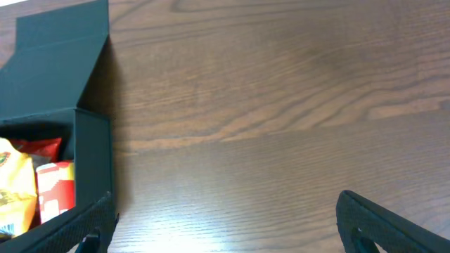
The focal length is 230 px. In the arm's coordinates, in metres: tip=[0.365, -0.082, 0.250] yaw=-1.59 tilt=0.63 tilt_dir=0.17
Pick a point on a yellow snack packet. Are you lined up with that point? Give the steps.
Yellow snack packet: pixel (17, 183)
Where the gripper would land if lowered straight down: (246, 181)
Gap right in the image ≈ -0.328 m
Gap up in the image ≈ -0.006 m
Image right, in the arm's axes = (cos(yaw), sin(yaw)) = (cos(-1.59), sin(-1.59)) = (-0.019, -1.000)
Image up, in the arm's axes = (-sin(yaw), cos(yaw)) = (1.000, -0.019)
Move = gap right × image right + gap up × image up = -0.328 × (-0.019, -1.000) + (-0.006) × (1.000, -0.019) = (0.000, 0.328) m
Goal = tip + move = (0.365, -0.082) + (0.000, 0.328) = (0.365, 0.246) m
Distance to move = √(0.000² + 0.328²) = 0.328 m
Lined up (within 0.02 m)? 0.328 ≥ 0.02, so no
